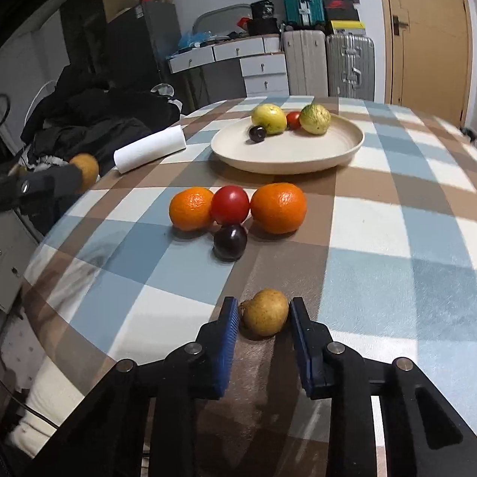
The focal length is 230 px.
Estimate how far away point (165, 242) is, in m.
0.190
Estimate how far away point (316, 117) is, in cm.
26.8
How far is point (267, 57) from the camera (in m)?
1.335
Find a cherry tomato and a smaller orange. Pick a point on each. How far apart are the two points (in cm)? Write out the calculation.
Cherry tomato: pixel (230, 205), depth ≈ 15.8 cm
Smaller orange: pixel (190, 205), depth ≈ 16.6 cm
Gap in the image plane ≈ 3.2 cm
Depth gap = 16.6 - 15.8 = 0.8 cm
Distance = √(gap in the image plane² + depth gap²) = √(3.2² + 0.8²) = 3.3 cm
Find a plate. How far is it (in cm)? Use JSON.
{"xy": [298, 151], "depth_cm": 26.4}
